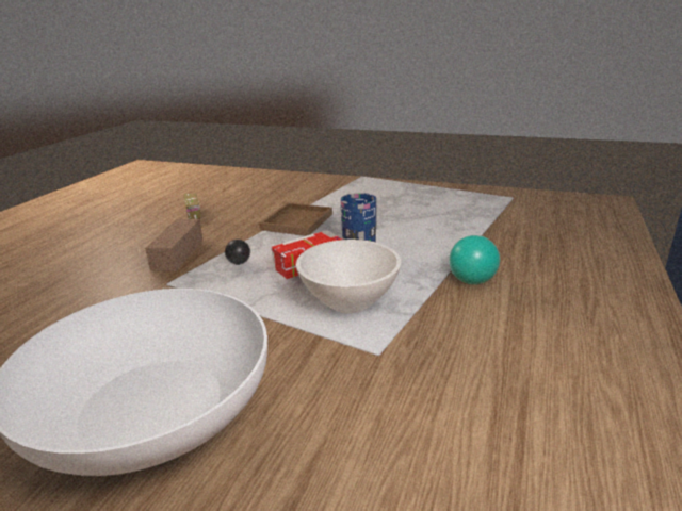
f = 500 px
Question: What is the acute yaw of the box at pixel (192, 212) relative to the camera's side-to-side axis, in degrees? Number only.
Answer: 71

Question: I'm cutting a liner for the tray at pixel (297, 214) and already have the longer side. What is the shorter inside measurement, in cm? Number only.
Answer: 8.3

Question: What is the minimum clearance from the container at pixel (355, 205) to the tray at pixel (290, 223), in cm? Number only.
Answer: 9.1

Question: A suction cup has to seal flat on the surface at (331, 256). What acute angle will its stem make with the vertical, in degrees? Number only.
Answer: 66

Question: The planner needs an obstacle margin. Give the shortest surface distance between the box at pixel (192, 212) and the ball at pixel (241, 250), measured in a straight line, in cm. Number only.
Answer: 20.7

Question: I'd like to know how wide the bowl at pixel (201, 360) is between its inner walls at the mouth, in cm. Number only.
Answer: 23.1

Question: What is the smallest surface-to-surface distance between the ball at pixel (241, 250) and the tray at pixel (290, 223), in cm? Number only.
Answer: 10.4

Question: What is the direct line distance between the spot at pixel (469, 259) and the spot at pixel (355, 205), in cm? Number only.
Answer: 17.5

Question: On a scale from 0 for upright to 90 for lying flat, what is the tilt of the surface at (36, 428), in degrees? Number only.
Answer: 52

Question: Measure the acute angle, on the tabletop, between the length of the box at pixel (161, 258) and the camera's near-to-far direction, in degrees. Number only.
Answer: 7

